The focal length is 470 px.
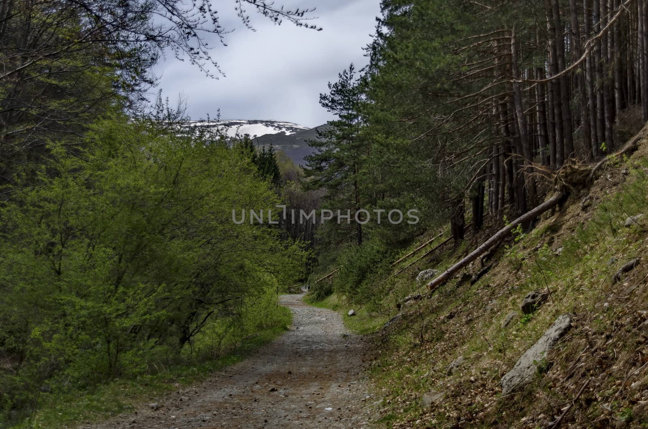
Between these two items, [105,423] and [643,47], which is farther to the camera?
[643,47]

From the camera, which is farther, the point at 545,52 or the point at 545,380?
the point at 545,52

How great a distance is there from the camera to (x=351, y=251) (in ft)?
93.4

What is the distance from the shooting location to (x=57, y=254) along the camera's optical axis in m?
10.1

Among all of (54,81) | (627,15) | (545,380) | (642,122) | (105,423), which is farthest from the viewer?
(627,15)

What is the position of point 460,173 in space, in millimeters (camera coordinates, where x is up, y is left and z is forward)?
(1198, -4013, 13867)

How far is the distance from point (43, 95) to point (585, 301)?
1290 cm

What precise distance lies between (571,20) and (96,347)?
40.9 ft

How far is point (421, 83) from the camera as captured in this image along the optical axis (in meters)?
12.5

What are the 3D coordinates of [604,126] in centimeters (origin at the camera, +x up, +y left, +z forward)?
(222, -701, 1180)

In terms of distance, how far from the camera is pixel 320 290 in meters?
34.7

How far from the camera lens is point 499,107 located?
45.8ft

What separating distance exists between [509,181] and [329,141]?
23879 millimetres

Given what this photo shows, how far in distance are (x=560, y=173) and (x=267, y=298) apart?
39.6ft

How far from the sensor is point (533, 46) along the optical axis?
1308 centimetres

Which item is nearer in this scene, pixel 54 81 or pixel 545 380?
pixel 545 380

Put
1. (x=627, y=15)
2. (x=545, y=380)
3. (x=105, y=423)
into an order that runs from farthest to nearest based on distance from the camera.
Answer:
(x=627, y=15)
(x=105, y=423)
(x=545, y=380)

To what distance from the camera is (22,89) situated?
9.62 metres

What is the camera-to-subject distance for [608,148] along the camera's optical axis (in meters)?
10.8

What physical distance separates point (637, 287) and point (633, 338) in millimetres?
828

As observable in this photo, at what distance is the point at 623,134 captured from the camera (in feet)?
38.7

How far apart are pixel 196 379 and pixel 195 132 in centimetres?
766

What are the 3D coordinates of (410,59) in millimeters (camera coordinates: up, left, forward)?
(4073, -2257, 12352)
